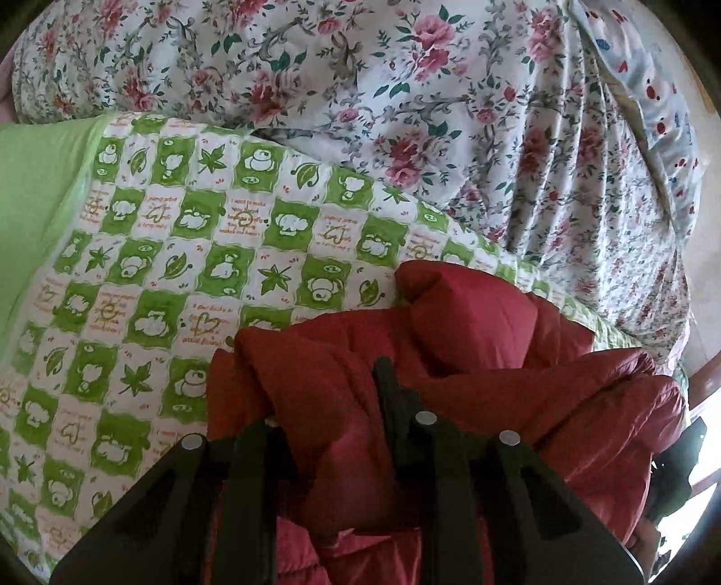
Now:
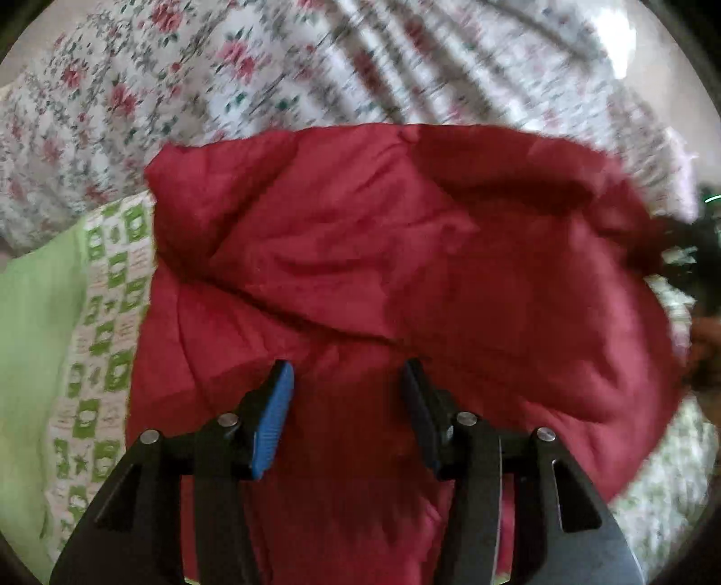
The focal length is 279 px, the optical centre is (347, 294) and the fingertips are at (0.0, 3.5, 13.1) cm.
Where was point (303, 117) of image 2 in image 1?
[446, 157]
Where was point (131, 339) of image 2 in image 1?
[116, 333]
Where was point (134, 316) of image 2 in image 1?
[128, 299]
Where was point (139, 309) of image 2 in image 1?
[139, 293]
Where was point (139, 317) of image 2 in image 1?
[135, 304]
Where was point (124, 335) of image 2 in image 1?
[106, 321]
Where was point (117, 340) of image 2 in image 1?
[93, 323]
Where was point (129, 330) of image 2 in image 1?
[116, 319]
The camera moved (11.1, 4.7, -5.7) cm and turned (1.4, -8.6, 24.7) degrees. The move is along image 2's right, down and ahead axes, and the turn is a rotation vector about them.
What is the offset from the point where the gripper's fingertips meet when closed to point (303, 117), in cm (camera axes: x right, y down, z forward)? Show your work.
Same point in image 1: (446, 157)
Lens distortion: too large to triangulate
Depth by eye: about 26.0 cm
Right of the camera: about -4.8 cm
Down from the camera: about -19.6 cm
Offset = (right, down, depth) - fingertips = (-4.8, -19.6, 26.0) - (0.0, 3.5, 13.1) = (-4.8, -23.1, 12.9) cm
If I closed now, would that point be between the fingertips? no
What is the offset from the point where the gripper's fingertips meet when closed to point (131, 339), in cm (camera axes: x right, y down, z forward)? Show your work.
Same point in image 1: (116, 333)
Lens distortion: too large to triangulate
Depth by eye: about 22.5 cm
Right of the camera: about -22.7 cm
Down from the camera: about 4.7 cm
Offset = (right, down, depth) - fingertips = (-22.7, 4.7, 22.5) - (0.0, 3.5, 13.1) = (-22.7, 1.2, 9.4) cm
If I closed now, would that point be between the fingertips? no
